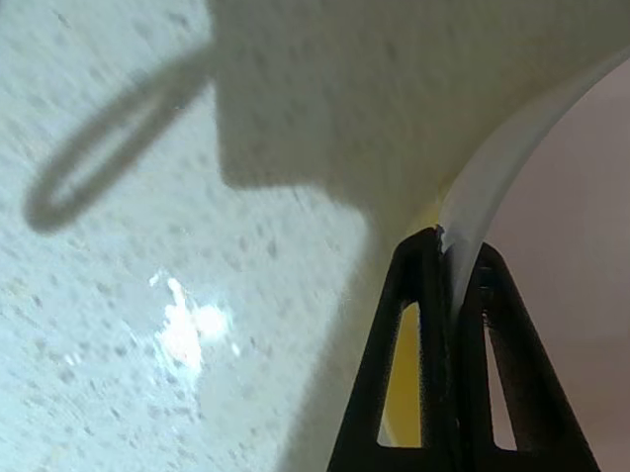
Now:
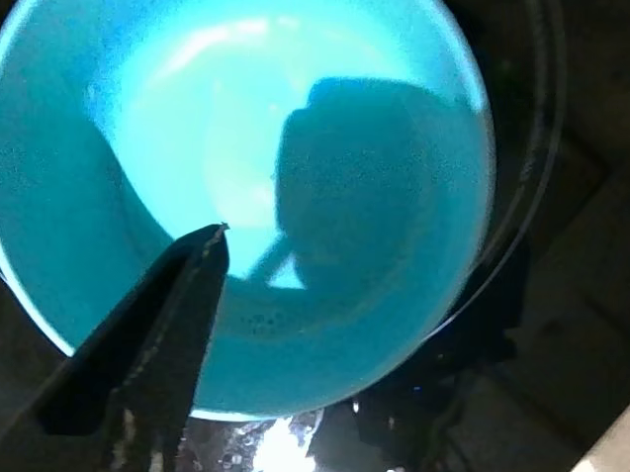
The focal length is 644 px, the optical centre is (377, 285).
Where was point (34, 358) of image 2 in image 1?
out of view
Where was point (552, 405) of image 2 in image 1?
out of view
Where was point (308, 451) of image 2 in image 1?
out of view
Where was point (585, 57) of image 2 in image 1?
out of view
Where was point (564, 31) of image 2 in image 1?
out of view
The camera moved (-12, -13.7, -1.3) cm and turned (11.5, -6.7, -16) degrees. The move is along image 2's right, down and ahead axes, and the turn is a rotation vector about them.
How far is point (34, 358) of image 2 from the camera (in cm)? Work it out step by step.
In image 1: out of view, so can't triangulate
Depth ≈ 19.8 cm
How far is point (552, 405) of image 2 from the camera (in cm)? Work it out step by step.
In image 1: out of view, so can't triangulate
Depth ≈ 20.6 cm
